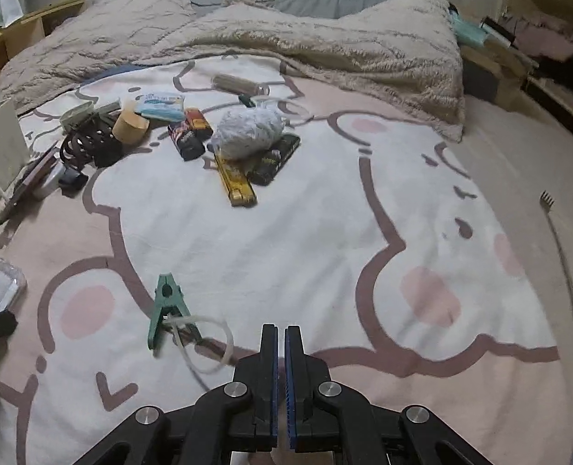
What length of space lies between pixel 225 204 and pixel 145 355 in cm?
13.1

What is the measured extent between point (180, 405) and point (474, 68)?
865mm

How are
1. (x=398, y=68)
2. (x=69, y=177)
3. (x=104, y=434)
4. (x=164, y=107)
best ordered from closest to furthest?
(x=104, y=434) < (x=69, y=177) < (x=164, y=107) < (x=398, y=68)

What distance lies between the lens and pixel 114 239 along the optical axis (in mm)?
196

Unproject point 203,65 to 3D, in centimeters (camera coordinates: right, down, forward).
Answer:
(-14.2, -29.9, 42.3)

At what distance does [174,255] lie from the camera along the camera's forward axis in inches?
7.48

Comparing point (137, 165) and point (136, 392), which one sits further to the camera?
point (137, 165)

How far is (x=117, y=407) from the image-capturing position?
112 mm

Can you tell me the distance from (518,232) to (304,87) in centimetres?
35.7

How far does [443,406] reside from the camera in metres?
0.12

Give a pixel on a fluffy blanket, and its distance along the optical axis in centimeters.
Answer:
(279,38), 41.6 centimeters

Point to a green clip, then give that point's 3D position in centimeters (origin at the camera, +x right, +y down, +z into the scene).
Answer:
(167, 309), at (-7.1, 4.4, 15.3)

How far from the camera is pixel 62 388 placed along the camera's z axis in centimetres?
11.2

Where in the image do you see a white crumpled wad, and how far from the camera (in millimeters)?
[249, 130], 240 millimeters

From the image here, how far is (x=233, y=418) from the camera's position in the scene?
2.58 inches

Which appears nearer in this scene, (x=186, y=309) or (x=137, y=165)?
(x=186, y=309)

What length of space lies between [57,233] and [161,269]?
0.423 ft

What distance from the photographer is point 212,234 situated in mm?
203

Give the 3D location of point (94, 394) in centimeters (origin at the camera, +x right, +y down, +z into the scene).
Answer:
(-11.0, 9.0, 11.4)

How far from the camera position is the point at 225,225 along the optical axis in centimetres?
21.0
